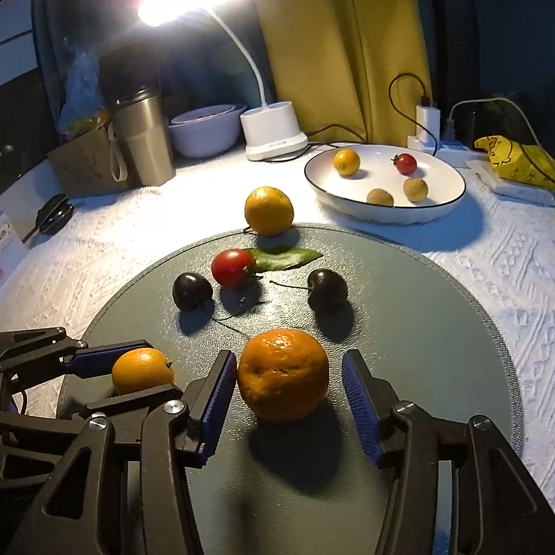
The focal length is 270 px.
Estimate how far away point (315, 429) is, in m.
0.120
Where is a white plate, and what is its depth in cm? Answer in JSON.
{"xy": [327, 180], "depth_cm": 29.4}
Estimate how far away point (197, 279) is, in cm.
17.9
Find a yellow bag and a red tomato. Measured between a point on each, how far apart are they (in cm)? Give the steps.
Yellow bag: pixel (497, 146), depth ≈ 24.7 cm
Red tomato: pixel (233, 265), depth ≈ 18.0 cm
Offset in the image plane ≈ 36.7 cm
Depth offset = 24.7 - 18.0 = 6.7 cm
Straight-line distance = √(offset in the image plane² + depth offset²) = √(36.7² + 6.7²) = 37.3 cm
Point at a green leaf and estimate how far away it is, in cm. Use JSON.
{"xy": [276, 258], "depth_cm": 21.2}
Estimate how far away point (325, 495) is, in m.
0.096
